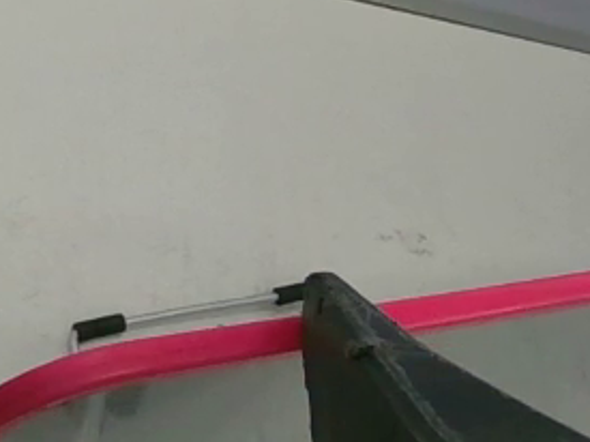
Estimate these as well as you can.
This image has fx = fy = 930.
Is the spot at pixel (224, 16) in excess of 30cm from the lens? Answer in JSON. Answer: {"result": true}
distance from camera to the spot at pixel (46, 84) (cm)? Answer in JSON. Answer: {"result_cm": 54.6}
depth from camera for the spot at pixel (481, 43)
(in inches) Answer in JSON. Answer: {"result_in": 29.4}
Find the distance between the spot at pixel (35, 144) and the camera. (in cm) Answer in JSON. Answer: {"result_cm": 52.0}
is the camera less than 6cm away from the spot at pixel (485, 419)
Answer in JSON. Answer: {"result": false}
